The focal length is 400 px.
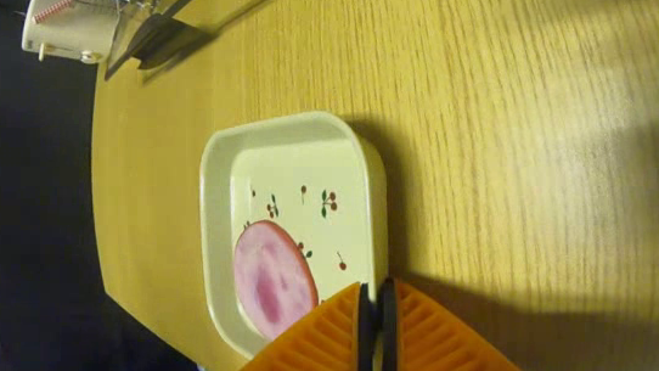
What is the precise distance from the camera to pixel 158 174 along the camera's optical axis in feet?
1.144

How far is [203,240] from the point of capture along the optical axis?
226 millimetres

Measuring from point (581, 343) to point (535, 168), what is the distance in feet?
0.251

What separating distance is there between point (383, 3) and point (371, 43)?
0.023m

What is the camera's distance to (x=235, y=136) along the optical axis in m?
0.205

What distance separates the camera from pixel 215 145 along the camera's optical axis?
8.36 inches

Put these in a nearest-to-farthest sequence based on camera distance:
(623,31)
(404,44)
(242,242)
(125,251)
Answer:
(623,31)
(404,44)
(242,242)
(125,251)

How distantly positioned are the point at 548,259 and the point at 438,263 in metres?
0.045

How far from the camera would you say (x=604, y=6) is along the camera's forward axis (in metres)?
0.094

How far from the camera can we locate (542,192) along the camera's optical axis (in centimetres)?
11.8

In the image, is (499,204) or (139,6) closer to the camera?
(499,204)

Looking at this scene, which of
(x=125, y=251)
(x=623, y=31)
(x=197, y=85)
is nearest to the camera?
(x=623, y=31)

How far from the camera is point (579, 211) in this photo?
0.358 feet

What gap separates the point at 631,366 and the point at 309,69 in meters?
0.215

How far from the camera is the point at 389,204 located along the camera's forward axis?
6.45 inches

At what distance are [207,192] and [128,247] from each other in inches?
11.57

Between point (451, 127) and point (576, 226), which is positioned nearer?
point (576, 226)

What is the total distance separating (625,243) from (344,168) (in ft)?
0.382

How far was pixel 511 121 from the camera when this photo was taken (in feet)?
0.409

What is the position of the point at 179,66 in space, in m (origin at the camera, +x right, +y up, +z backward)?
(-0.139, 0.116, -0.319)

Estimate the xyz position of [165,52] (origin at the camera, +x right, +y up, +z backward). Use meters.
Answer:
(-0.144, 0.122, -0.294)

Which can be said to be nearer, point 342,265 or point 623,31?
point 623,31

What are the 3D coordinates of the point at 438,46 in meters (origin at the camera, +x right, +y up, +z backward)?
(0.044, 0.063, -0.144)
